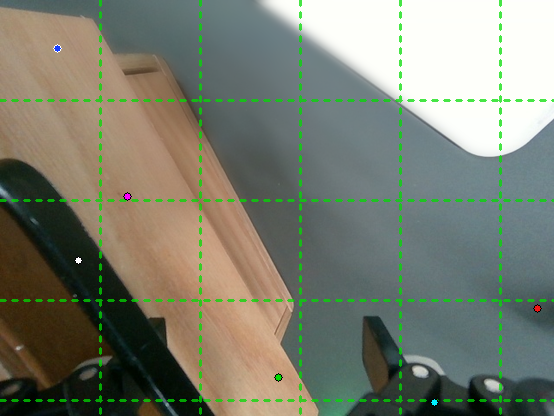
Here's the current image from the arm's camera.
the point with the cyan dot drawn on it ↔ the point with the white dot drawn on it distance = 11 centimetres
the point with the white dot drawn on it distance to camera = 9 centimetres
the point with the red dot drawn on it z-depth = 35 centimetres
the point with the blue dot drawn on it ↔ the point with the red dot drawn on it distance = 46 centimetres
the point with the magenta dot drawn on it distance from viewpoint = 17 centimetres
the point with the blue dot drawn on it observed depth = 15 centimetres
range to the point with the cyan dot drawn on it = 9 centimetres
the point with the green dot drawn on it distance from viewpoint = 24 centimetres
